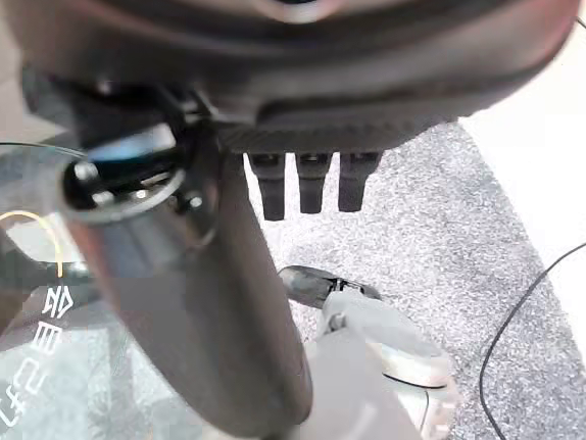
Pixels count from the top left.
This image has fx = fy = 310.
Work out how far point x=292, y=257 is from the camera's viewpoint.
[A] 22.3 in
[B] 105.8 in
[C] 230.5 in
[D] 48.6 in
[A] 22.3 in
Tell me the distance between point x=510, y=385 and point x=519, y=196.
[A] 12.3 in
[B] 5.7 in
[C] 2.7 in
[A] 12.3 in
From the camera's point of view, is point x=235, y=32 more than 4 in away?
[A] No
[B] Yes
[A] No
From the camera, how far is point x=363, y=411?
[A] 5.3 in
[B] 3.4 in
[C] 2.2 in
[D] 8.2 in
[A] 5.3 in
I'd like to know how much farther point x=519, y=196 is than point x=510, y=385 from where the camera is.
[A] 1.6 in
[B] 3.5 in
[B] 3.5 in
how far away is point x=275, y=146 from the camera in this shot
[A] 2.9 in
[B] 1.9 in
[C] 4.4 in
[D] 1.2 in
[A] 2.9 in
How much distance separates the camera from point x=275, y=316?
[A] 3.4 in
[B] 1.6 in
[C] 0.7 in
[A] 3.4 in
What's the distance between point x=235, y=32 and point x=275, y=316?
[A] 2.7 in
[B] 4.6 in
[A] 2.7 in
